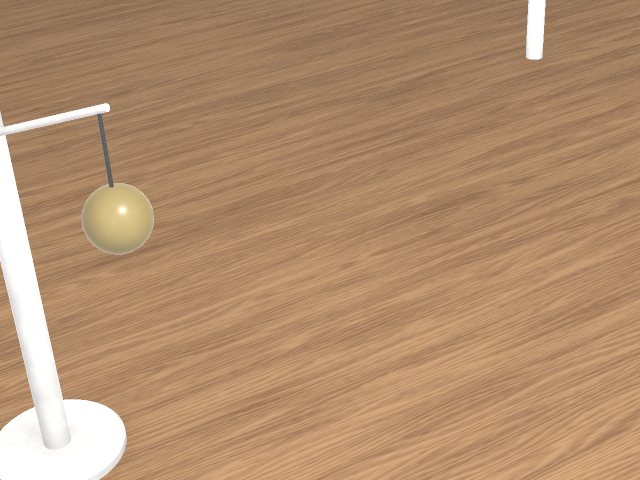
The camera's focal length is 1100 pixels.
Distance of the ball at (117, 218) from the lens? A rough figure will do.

Approximately 0.84 meters

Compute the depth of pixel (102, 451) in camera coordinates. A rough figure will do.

Approximately 1.04 meters

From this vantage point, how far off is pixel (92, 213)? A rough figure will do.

Approximately 0.85 meters

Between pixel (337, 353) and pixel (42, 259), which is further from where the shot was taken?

Pixel (42, 259)

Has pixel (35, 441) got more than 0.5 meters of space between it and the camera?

Yes

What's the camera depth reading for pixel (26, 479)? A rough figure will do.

Approximately 1.01 meters

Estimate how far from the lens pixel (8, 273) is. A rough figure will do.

Approximately 0.94 meters

